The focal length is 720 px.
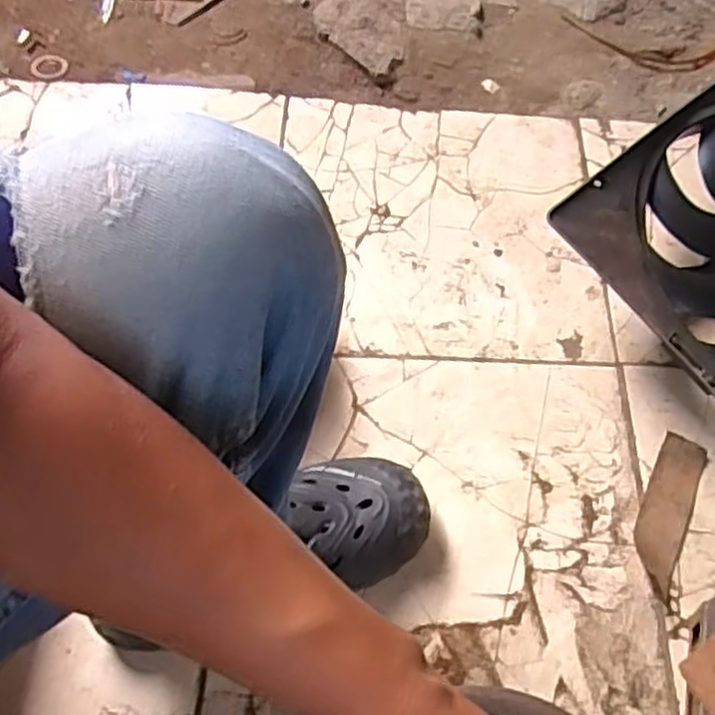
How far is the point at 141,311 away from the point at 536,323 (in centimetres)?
57.6

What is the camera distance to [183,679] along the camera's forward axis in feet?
2.097

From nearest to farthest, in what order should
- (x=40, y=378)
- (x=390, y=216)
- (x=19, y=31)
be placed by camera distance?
(x=40, y=378), (x=390, y=216), (x=19, y=31)

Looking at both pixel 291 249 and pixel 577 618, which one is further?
pixel 577 618

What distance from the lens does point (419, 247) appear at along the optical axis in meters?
0.853

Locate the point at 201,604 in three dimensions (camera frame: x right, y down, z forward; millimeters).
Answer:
(-55, 92, 289)

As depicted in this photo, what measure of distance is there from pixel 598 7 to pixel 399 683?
1057 mm

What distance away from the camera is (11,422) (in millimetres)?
266

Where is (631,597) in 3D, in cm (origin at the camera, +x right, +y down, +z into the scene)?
(25.8, 22.4, 65.5)

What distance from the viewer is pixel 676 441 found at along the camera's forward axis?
2.337 ft

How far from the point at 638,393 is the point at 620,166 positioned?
0.247m

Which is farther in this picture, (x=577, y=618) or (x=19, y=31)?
(x=19, y=31)

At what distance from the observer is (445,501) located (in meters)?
0.708

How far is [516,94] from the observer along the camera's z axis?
37.90 inches

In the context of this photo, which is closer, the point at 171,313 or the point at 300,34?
the point at 171,313

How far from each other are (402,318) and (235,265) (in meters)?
0.519

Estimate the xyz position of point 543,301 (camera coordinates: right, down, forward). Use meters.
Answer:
(0.219, -0.066, 0.814)

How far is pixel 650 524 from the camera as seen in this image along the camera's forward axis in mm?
683

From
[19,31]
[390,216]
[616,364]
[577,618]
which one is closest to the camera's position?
[577,618]

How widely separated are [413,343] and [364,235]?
6.14 inches

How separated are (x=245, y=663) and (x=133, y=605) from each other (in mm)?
48

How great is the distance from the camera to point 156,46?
99.5 cm

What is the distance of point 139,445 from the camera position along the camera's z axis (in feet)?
0.926
